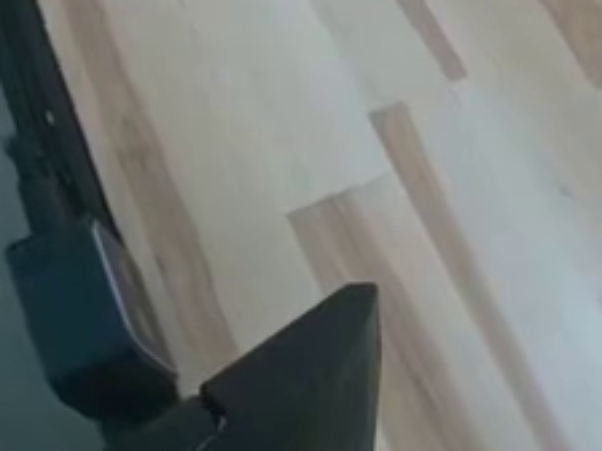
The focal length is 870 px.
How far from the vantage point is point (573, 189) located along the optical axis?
313 mm

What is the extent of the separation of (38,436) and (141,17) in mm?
858

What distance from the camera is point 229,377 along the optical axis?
8.1 centimetres

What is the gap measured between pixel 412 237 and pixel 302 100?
70 millimetres

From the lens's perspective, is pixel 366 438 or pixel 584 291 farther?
pixel 584 291

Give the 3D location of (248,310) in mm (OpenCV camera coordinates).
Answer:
(-16, 28, 304)

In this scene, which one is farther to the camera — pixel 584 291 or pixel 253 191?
pixel 253 191

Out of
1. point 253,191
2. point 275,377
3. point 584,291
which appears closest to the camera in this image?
point 275,377

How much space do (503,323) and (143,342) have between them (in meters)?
0.12

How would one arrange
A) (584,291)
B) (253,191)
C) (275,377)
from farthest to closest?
(253,191), (584,291), (275,377)

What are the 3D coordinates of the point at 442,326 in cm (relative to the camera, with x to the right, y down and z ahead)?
(4.9, 3.4, 29.7)

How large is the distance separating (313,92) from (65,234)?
0.12 m

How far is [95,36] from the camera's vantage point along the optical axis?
352mm

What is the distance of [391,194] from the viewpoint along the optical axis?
0.32 m

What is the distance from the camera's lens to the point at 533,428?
0.923ft

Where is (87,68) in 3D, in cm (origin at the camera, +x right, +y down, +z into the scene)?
(-7.9, -6.0, 34.6)

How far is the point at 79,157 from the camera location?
33.1 cm

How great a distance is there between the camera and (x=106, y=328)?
0.25 m

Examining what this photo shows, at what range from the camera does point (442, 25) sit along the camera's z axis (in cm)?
34.5

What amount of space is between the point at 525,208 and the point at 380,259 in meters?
0.06

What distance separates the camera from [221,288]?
308 mm

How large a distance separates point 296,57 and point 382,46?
0.112 ft
